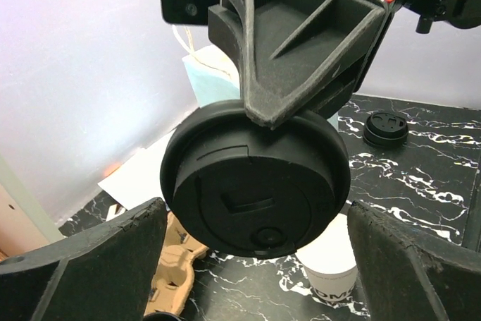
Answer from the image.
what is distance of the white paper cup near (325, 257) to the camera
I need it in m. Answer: 0.359 metres.
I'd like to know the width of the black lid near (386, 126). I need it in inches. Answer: 3.3 inches.
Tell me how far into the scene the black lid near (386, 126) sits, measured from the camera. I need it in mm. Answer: 613 millimetres.
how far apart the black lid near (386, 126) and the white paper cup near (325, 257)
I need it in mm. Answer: 362 millimetres.
